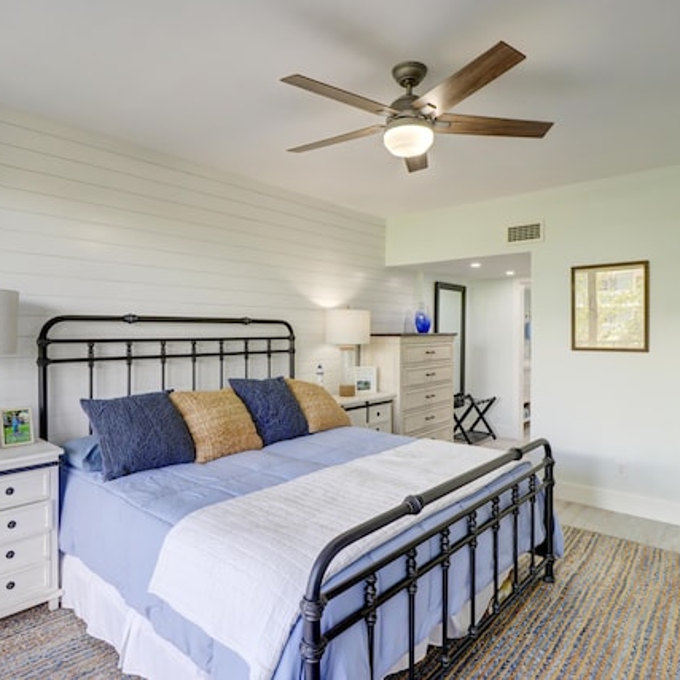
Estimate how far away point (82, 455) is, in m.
2.549
